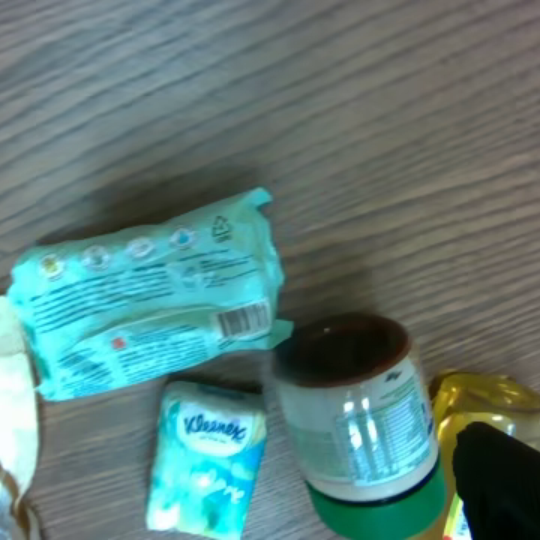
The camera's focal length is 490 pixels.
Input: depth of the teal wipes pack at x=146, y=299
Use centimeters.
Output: 21.9 centimeters
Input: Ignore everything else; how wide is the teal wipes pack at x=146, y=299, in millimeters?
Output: 71 millimeters
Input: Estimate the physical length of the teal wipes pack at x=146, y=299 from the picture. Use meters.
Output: 0.120 meters
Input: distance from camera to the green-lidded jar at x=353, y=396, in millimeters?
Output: 194 millimeters
